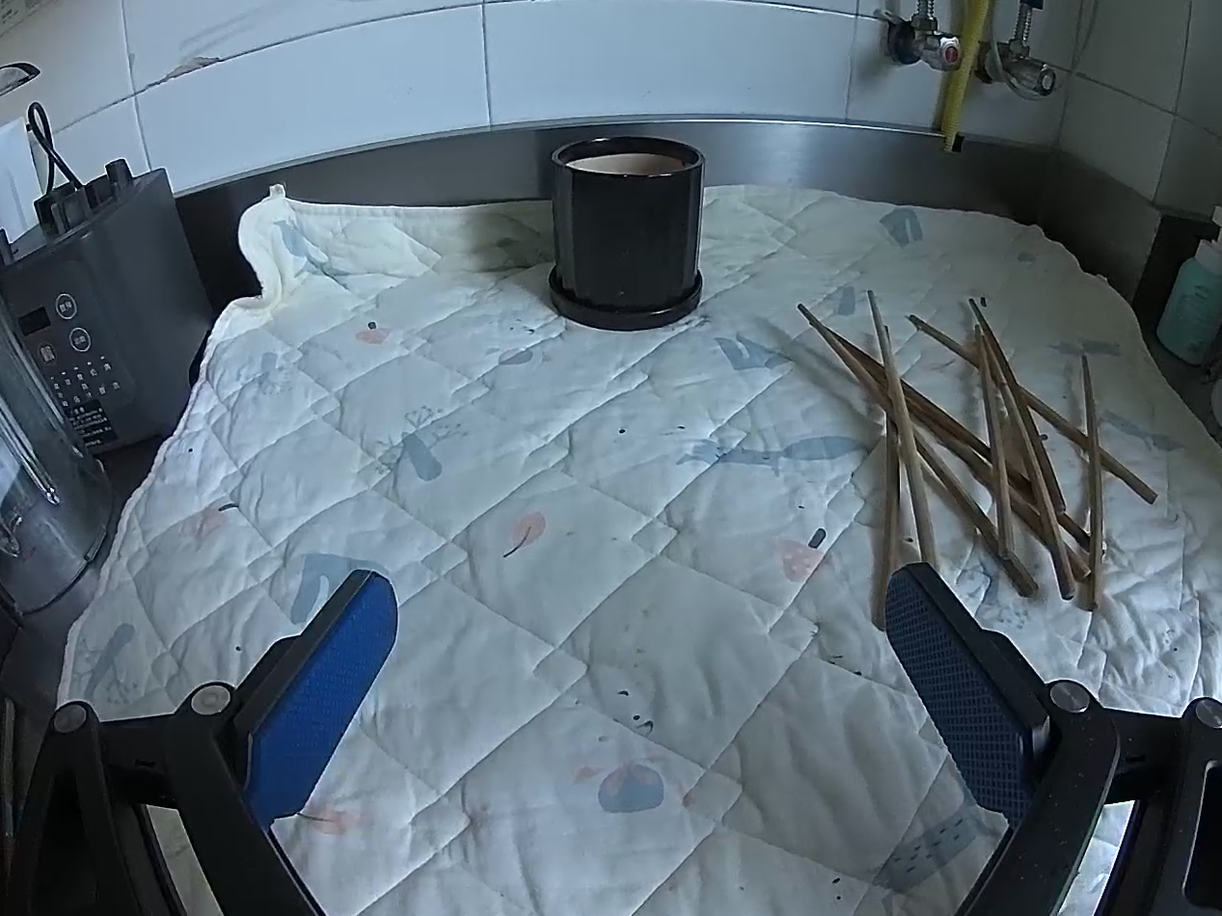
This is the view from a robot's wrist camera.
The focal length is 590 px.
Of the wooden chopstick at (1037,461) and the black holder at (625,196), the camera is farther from the black holder.
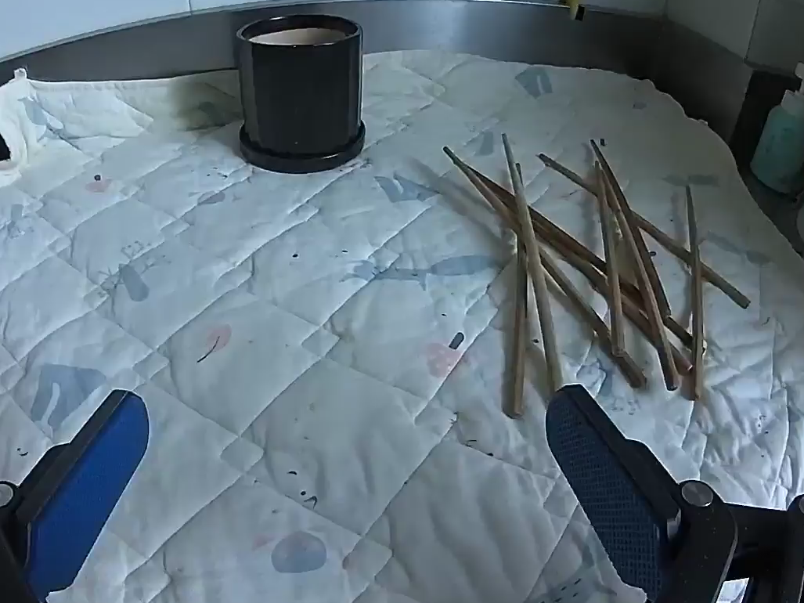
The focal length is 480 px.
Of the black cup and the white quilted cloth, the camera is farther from the black cup.
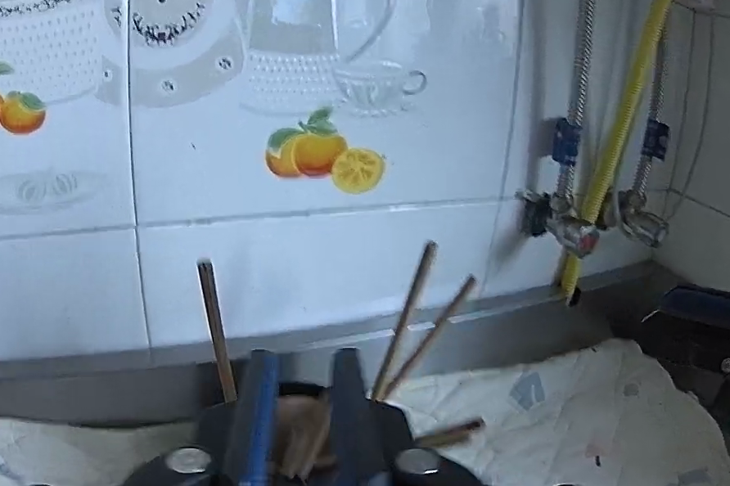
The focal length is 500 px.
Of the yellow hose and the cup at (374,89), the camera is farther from the yellow hose.
